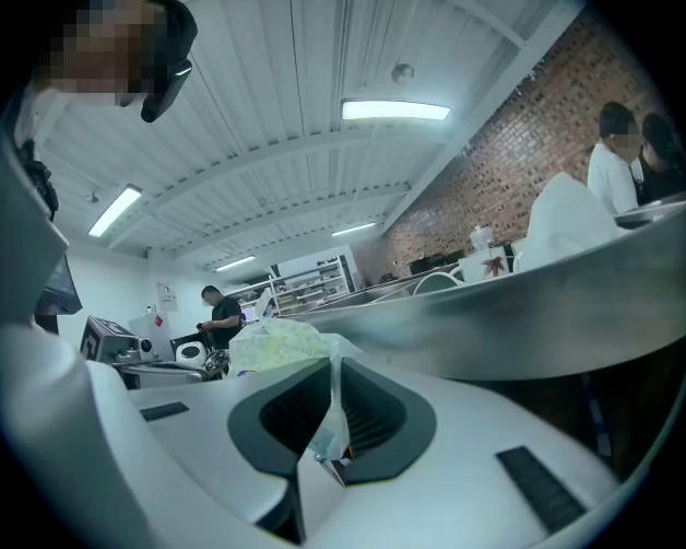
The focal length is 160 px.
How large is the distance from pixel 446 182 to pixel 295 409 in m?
2.576

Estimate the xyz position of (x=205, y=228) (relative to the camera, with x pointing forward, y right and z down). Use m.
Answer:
(2.118, -2.185, -0.743)

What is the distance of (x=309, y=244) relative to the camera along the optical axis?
3.363 metres

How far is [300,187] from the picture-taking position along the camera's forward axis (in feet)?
6.805

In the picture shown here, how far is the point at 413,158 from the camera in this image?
1.961 m

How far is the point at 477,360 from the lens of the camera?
0.331ft

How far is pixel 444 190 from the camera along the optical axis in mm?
1895

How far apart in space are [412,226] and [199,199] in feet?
10.782

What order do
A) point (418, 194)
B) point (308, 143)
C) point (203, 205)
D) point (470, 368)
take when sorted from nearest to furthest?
1. point (470, 368)
2. point (308, 143)
3. point (203, 205)
4. point (418, 194)

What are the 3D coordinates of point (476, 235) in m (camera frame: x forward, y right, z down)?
(1.377, 1.356, -0.393)

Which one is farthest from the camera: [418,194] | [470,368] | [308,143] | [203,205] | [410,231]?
[410,231]

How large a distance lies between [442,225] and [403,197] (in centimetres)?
105.1

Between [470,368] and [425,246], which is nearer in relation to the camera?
[470,368]

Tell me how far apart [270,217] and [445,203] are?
261.1cm

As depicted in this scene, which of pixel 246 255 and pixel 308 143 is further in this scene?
pixel 246 255

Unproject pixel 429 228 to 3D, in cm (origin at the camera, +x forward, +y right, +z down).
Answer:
(237.9, 137.5, -73.5)

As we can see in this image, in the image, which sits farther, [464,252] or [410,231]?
[410,231]

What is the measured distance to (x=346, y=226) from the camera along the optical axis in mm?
3364

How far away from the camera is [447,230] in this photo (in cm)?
204.5

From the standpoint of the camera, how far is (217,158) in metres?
1.187

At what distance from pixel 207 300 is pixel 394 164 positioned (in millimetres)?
2940

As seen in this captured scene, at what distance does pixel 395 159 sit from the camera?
6.404 feet

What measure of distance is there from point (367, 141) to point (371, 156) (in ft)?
1.250
